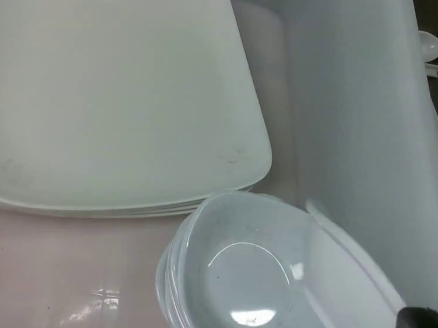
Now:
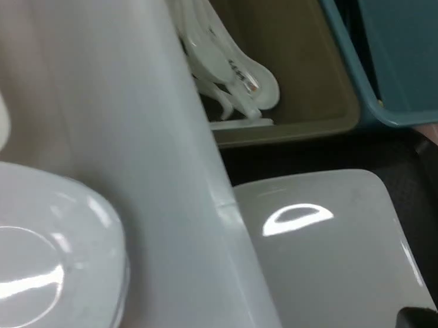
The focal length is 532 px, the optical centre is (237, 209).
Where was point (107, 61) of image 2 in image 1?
[363, 130]
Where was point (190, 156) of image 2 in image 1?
[434, 226]
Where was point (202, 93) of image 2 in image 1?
hidden
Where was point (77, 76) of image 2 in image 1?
[325, 136]
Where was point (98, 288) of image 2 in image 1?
[316, 318]
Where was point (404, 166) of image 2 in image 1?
out of view
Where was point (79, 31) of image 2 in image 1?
[340, 100]
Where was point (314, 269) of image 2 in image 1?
out of view
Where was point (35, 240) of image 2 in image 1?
[272, 262]
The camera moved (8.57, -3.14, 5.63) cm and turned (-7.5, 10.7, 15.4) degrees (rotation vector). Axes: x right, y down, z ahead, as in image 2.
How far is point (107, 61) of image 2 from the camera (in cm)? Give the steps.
In image 1: (363, 130)
Lens distortion: small
Corrected for the turn = (363, 130) rotated by (7.5, -10.7, -15.4) degrees = (230, 42)
Parallax in x = 230 − 107 = 123 px
Pixels from centre = 230 − 237 = -7 px
Depth = (focal length × move right − pixels from centre × move ahead) ÷ parallax = (532 × 8.57 − (-7) × 5.63) ÷ 123 = (4559.24 − (-39.41)) ÷ 123 = 4598.65 ÷ 123 = 37.4 cm
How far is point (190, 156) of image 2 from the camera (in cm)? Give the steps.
In image 1: (434, 226)
Lens distortion: small
Corrected for the turn = (434, 226) rotated by (7.5, -10.7, -15.4) degrees = (318, 120)
Parallax in x = 318 − 190 = 128 px
Pixels from centre = 318 − 237 = 81 px
Depth = (focal length × move right − pixels from centre × move ahead) ÷ parallax = (532 × 8.57 − 81 × 5.63) ÷ 128 = (4559.24 − 456.03) ÷ 128 = 4103.21 ÷ 128 = 32.1 cm
